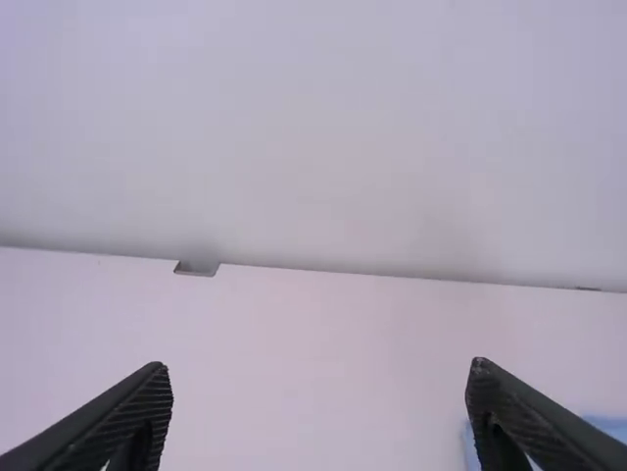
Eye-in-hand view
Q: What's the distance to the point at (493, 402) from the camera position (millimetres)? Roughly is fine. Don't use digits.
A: eighty millimetres
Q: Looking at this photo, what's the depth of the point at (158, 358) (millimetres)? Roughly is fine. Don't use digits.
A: four hundred forty-eight millimetres
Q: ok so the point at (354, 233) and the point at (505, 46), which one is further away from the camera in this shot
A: the point at (354, 233)
